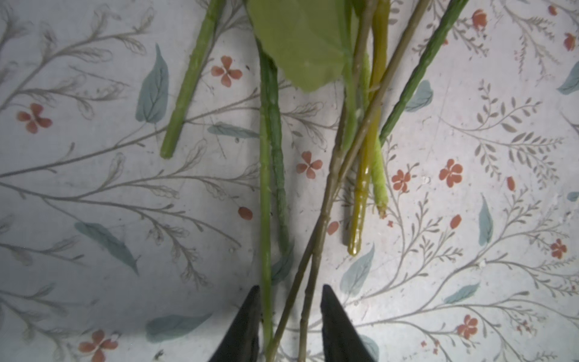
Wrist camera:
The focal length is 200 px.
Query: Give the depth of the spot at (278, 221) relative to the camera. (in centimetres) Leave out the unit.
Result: 11.0
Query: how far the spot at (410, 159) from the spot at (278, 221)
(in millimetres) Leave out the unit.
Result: 86
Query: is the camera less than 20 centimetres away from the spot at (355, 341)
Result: yes
